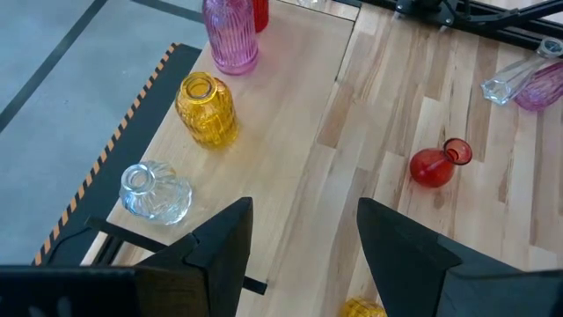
Input: I'd like the distance from the camera to the point at x=260, y=89. Answer in a sentence.
Output: I'd say 394 millimetres.
Input: If I drew a straight line from the point at x=43, y=105 to the point at x=260, y=89, how long would it be? Answer in a sentence.
Output: The distance is about 1645 millimetres.
Input: Compute the depth of the point at x=213, y=60 in camera coordinates. Answer in a sentence.
Output: The point at x=213, y=60 sits about 408 millimetres away.
Input: Tell me if the point at x=32, y=148 is nearer to the camera than 940 millimetres.
Output: No
Input: Estimate how far the point at x=331, y=25 lies from the point at x=309, y=209 in the physical scene. Tell me briefly.
Output: Estimated: 297 millimetres.
Input: The point at x=32, y=148 and the point at x=213, y=60: distance? Tell me briefly.
Output: Roughly 1502 millimetres in a straight line.
